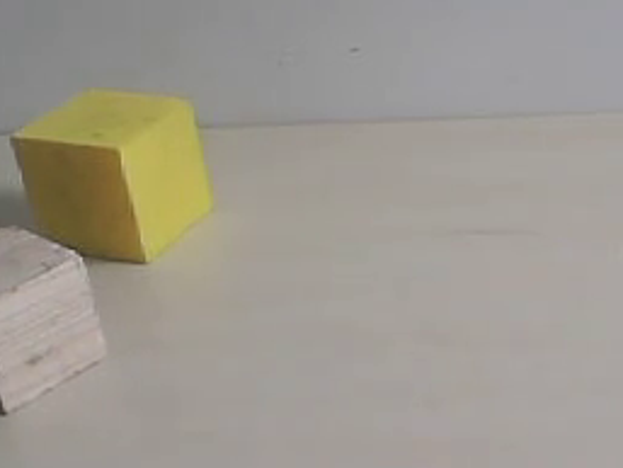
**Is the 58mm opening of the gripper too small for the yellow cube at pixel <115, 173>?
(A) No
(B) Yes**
(B)

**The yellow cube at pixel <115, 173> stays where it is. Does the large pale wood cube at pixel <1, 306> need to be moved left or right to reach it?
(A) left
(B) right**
(B)

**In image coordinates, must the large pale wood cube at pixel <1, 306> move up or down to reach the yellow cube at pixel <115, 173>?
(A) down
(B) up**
(B)

